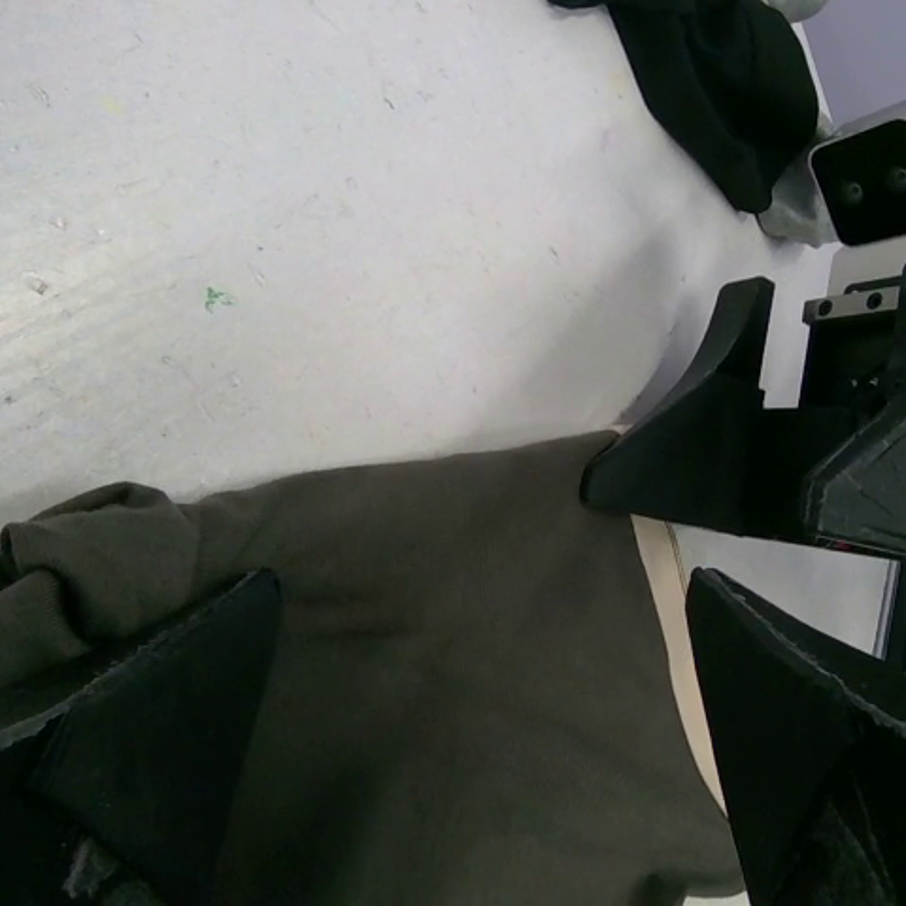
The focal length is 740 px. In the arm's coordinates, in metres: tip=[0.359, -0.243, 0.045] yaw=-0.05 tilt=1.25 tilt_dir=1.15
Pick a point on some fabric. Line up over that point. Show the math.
Fabric: at (721, 70)
Going straight down, the gripper lands at: (386, 587)
Offset right in the picture: about 0.174 m
Offset up in the picture: about 0.250 m
Picture right, in the arm's axes = (cos(yaw), sin(yaw)) = (cos(-0.05), sin(-0.05)) = (0.999, -0.050)
Picture up, in the arm's axes = (-sin(yaw), cos(yaw)) = (0.050, 0.999)
Move = offset right * picture right + offset up * picture up = 0.174 * (0.999, -0.050) + 0.250 * (0.050, 0.999) = (0.186, 0.241) m
Goal = tip + move = (0.359, -0.243) + (0.186, 0.241) = (0.545, -0.002) m
Length of the move = sqrt(0.186^2 + 0.241^2) = 0.304 m
Already lined up (within 0.02 m)? 0.304 >= 0.02, so no
